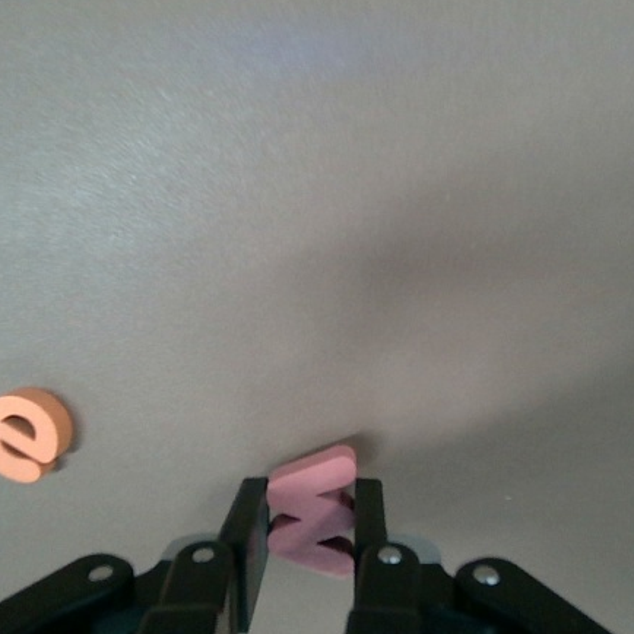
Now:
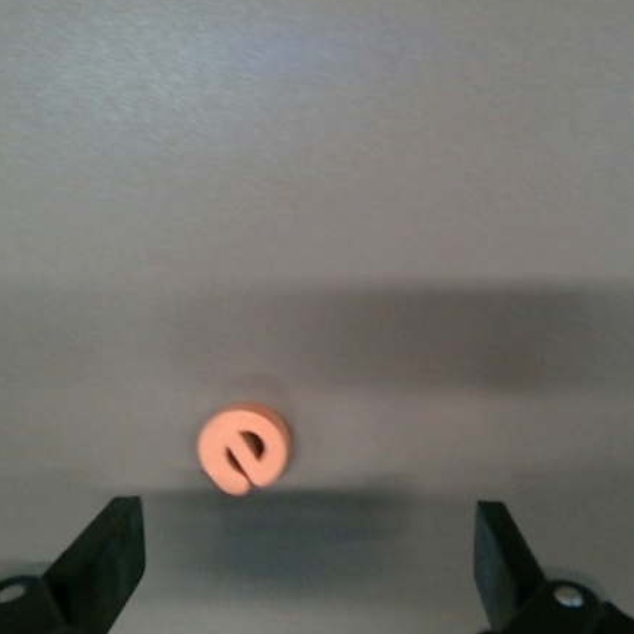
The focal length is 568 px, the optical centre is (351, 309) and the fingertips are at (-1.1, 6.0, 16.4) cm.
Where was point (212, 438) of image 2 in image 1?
out of view
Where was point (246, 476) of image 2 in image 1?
[30, 459]
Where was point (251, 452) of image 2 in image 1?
[24, 434]
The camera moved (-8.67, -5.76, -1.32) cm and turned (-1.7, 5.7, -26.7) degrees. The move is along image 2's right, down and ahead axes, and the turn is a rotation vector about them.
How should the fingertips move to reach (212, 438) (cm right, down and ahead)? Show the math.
Match in image 1: out of view, so can't triangulate
Depth by eye ≈ 16.3 cm
Right of the camera = (x - centre x) × depth / focal length = (212 - 351) × 16.3 / 568 = -4.0 cm
Down from the camera = (y - centre y) × depth / focal length = (438 - 309) × 16.3 / 568 = 3.7 cm
From the fingertips = (right, down, depth) - fingertips = (-4.0, 3.7, 16.3) - (-1.1, 6.0, 16.4) = (-2.9, -2.3, -0.1) cm
If I closed now, would that point be between the fingertips? no
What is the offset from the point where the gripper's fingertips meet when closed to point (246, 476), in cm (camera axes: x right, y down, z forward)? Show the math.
Match in image 1: (30, 459)
Lens distortion: small
Corrected for the turn = (30, 459) rotated by (1.7, -5.7, 26.7) degrees = (-79, 268)
Shift in x = -79 - 246 = -325 px
Pixels from centre = -79 - 351 = -430 px
Depth = (focal length × move right - pixels from centre × move ahead) / shift = (568 × (-8.67) - (-430) × (-1.32)) / (-325) = (-4924.56 - 567.6) / (-325) = -5492.16 / (-325) = 16.9 cm
Right of the camera = (x - centre x) × depth / focal length = (246 - 351) × 16.9 / 568 = -3.1 cm
Down from the camera = (y - centre y) × depth / focal length = (476 - 309) × 16.9 / 568 = 5.0 cm
From the fingertips = (right, down, depth) - fingertips = (-3.1, 5.0, 16.9) - (-1.1, 6.0, 16.4) = (-2.0, -1.0, 0.5) cm
If I closed now, would that point be between the fingertips? maybe
